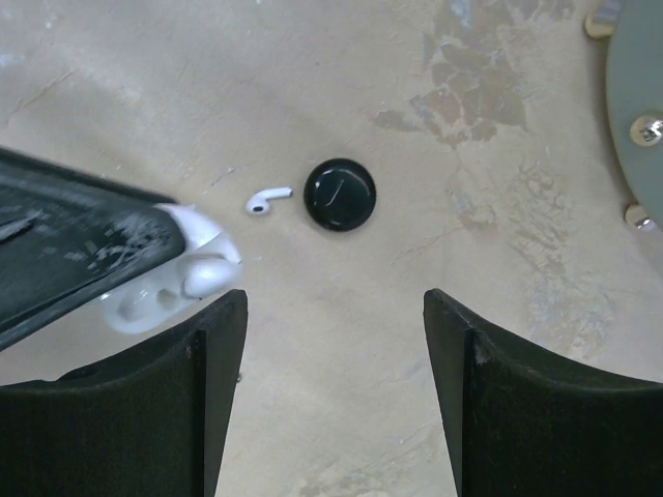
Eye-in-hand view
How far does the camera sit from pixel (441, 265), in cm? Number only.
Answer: 31.1
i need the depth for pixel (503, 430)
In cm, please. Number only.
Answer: 7.7
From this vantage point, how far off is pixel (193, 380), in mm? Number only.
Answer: 94
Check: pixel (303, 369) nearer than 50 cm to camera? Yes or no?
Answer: Yes.
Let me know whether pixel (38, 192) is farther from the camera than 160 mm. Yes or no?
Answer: No.
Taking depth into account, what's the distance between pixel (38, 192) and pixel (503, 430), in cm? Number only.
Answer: 11.6
